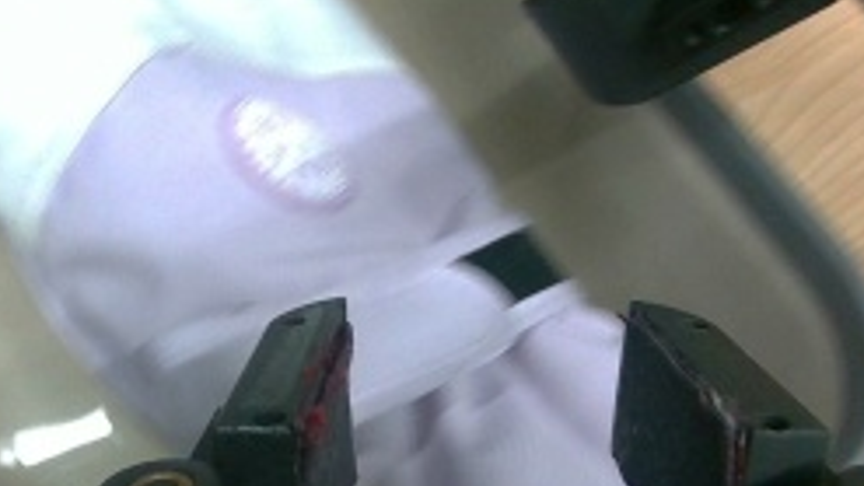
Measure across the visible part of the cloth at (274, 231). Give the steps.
Physical size ≈ 10.0 cm
Edge pixels: (77, 349), (450, 127)
Size in the image = √((450 - 77)² + (349 - 127)²) = 434 px
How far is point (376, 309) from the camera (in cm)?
14.4
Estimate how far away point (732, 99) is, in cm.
29.5
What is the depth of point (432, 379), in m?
0.141
